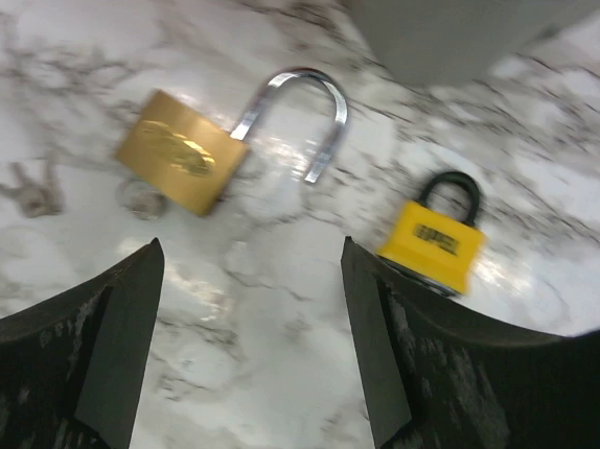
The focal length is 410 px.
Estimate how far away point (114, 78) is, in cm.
26.0
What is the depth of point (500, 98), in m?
0.234
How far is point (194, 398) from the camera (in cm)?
24.6
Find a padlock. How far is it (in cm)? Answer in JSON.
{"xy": [431, 245], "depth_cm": 20.8}
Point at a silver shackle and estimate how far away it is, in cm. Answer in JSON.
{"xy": [263, 96], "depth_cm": 24.7}
